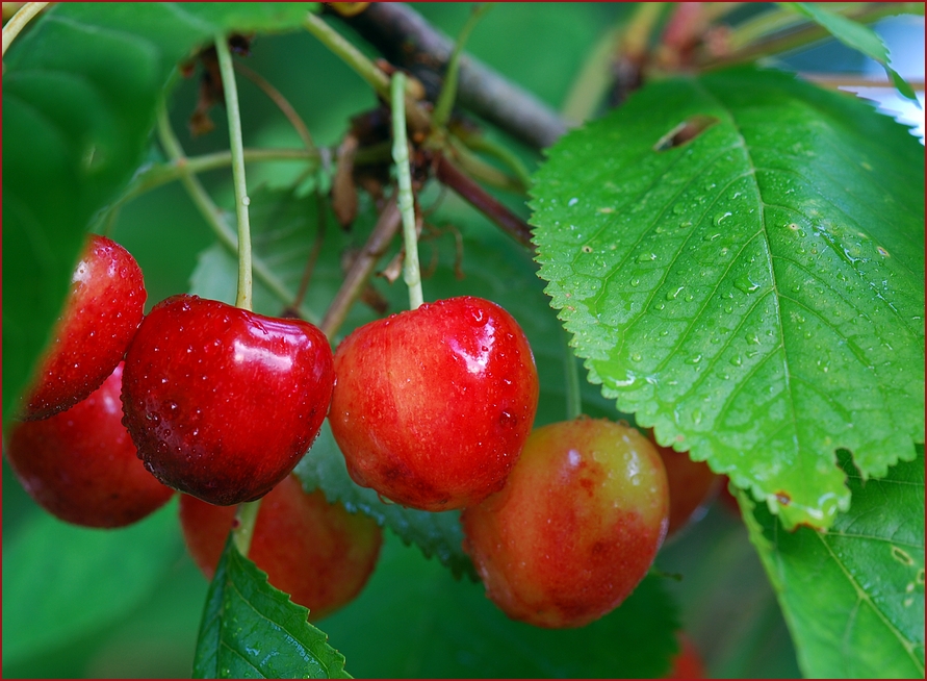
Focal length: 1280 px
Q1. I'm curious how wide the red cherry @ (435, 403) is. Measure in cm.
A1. 2.2

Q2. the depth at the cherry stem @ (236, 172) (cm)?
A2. 14.2

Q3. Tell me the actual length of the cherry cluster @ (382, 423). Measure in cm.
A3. 7.3

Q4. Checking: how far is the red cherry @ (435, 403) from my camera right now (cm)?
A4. 13.6

